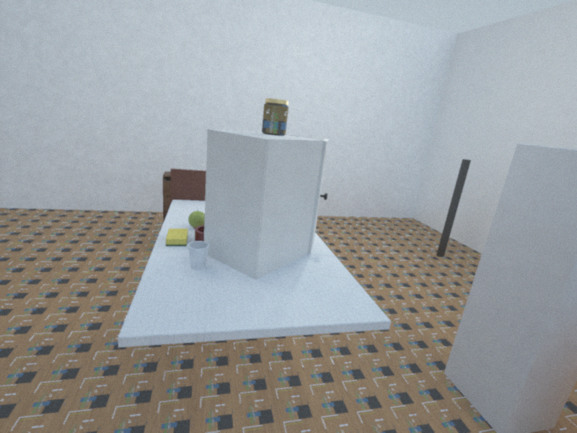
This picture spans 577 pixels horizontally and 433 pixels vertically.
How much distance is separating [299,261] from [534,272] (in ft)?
3.18

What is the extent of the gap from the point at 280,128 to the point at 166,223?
66.9cm

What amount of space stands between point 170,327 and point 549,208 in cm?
141.6

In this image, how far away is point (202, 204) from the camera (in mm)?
1676

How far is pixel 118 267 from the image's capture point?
2443 millimetres

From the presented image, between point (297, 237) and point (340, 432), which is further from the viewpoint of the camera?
point (340, 432)

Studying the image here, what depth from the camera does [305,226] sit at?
1.13 metres

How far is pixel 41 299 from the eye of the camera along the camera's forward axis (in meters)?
1.96

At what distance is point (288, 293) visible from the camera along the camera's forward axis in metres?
0.93

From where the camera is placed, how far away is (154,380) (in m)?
1.49

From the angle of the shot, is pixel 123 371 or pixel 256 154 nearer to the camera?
pixel 256 154

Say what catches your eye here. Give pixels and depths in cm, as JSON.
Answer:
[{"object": "sponge", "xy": [177, 237], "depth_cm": 115.5}, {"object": "cup", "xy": [197, 254], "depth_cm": 97.2}, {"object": "jar", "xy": [275, 117], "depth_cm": 102.6}]

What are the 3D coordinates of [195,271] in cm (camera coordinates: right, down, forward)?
(-29.0, 17.3, 98.7)

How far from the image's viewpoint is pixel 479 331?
5.003 feet

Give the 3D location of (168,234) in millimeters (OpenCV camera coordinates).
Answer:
(-446, 66, 1172)

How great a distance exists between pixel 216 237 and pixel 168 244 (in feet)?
0.69

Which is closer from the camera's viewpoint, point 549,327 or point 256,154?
point 256,154

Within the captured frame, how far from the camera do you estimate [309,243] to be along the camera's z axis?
118.9cm
